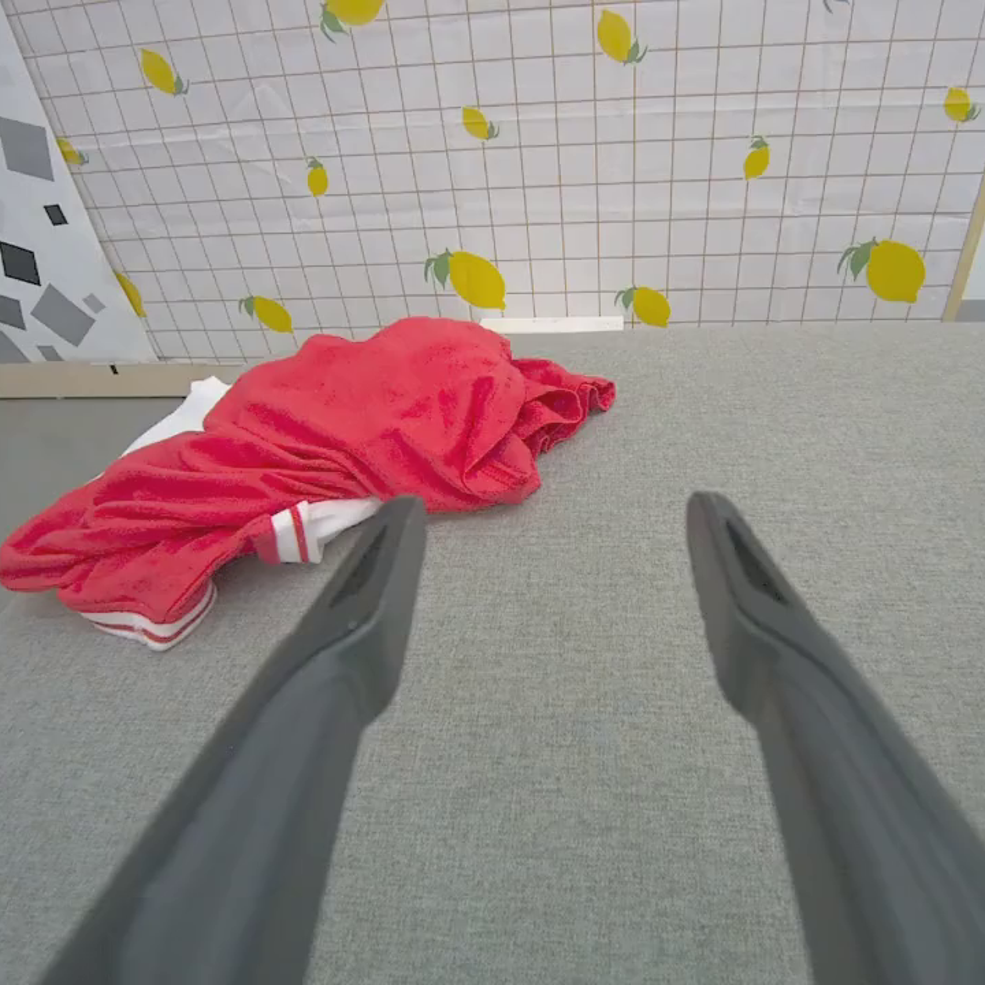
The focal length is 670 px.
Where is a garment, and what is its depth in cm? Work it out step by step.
Position in the image: (339, 432)
Edges: (7, 588), (550, 362)
Span in the image = √((550 − 7)² + (588 − 362)²) = 588 px
Actual span ≈ 28.9 cm
Depth = focal length × actual span / span in the image = 670 × 28.9 / 588 = 32.9 cm
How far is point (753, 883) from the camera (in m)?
0.190
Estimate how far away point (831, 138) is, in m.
0.803
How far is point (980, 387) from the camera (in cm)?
36.6
